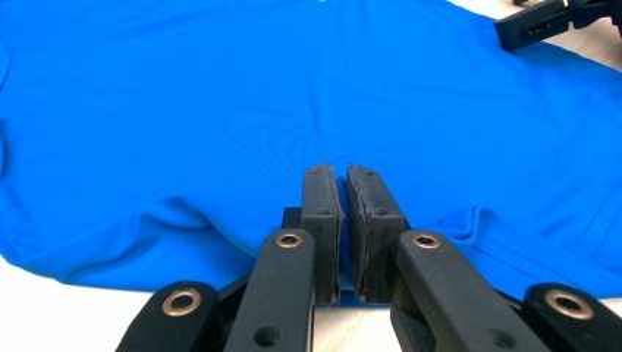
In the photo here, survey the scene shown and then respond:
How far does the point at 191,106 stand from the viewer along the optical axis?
0.186 meters

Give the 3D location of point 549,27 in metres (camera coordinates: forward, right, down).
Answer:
(0.210, 0.158, -0.099)

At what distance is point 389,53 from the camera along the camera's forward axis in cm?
23.0

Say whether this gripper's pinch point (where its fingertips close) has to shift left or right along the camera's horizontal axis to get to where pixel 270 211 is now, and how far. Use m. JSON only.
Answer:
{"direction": "left", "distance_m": 0.028}

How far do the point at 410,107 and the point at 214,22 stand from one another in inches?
6.36

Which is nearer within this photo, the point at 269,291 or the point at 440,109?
the point at 269,291

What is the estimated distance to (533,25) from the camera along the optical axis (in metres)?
0.213

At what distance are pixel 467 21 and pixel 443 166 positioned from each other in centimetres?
16.9

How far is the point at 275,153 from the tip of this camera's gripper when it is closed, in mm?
64

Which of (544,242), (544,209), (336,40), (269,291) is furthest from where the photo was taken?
(336,40)

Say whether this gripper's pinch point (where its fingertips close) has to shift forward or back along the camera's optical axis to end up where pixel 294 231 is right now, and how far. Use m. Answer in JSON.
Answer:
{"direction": "back", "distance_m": 0.037}

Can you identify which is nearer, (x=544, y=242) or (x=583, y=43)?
(x=544, y=242)

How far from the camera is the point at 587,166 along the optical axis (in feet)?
0.565

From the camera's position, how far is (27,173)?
0.503 feet

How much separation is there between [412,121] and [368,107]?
2.7cm

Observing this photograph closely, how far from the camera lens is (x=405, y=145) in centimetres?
17.5

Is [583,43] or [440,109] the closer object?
[440,109]

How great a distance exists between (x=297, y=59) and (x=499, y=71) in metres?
0.142

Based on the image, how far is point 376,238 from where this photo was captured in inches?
3.14

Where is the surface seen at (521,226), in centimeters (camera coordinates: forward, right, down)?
(14.7, 9.8, 2.3)

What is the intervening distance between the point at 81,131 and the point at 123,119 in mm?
22

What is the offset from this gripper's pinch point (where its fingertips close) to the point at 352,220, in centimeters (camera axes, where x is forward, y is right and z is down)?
(-2.1, 0.3, 0.5)

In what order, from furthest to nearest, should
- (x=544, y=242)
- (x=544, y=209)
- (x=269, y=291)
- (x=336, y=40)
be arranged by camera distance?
(x=336, y=40) > (x=544, y=209) > (x=544, y=242) > (x=269, y=291)

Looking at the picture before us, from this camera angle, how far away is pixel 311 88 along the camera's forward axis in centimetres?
20.1

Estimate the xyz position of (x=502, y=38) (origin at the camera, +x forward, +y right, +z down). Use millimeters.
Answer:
(228, 138, -99)

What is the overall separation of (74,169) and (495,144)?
0.223 m

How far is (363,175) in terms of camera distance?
0.350 ft
